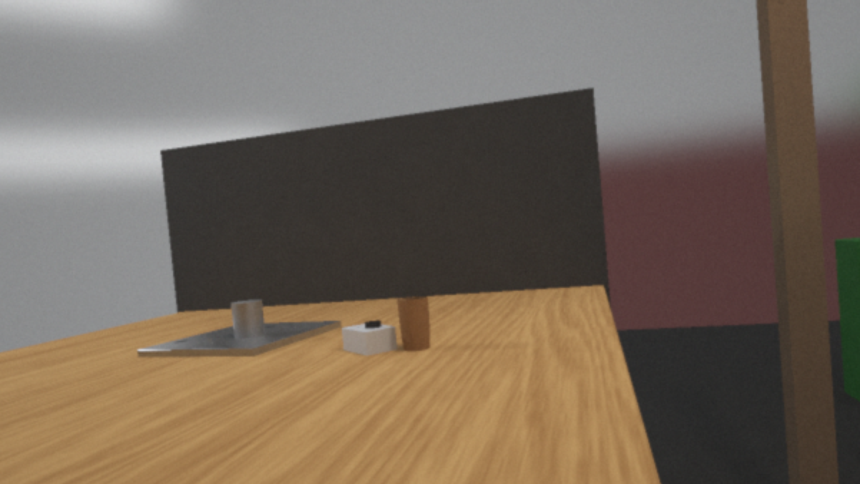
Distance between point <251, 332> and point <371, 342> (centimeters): 23.8
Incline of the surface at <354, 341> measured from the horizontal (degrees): 90
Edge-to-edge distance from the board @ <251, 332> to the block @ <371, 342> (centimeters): 10.9
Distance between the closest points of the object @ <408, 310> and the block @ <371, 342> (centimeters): 0.7
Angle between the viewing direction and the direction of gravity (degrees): 89
